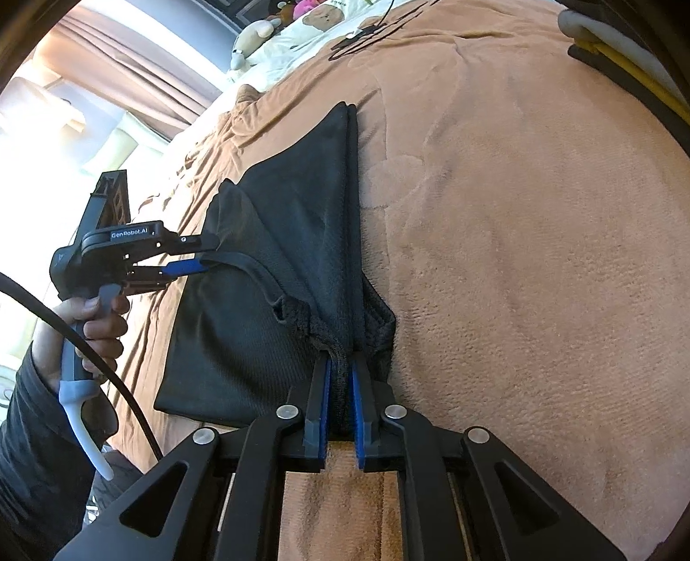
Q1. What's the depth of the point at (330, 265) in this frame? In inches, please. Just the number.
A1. 6.3

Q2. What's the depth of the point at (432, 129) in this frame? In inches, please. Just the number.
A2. 7.4

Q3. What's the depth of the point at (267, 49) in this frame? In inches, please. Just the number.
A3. 41.9

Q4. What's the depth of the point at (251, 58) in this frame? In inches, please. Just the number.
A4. 43.4

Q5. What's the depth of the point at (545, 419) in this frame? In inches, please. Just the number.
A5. 2.7

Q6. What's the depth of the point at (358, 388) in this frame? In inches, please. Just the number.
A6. 3.6

